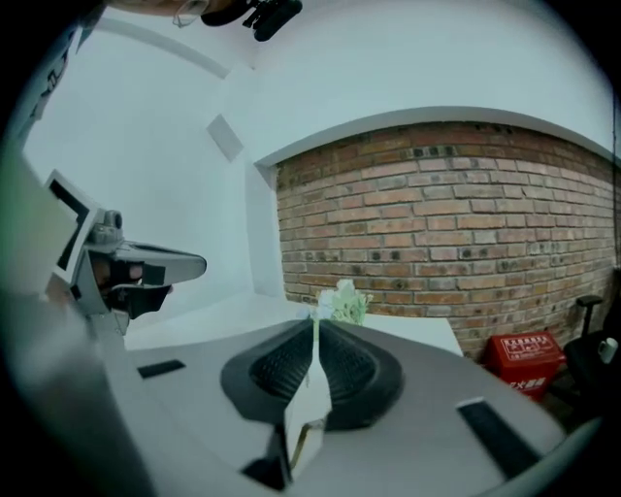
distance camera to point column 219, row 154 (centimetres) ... 66
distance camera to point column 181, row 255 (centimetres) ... 12
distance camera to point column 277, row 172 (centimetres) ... 81
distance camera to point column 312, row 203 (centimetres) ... 71
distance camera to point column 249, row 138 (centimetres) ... 66
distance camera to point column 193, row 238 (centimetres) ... 57
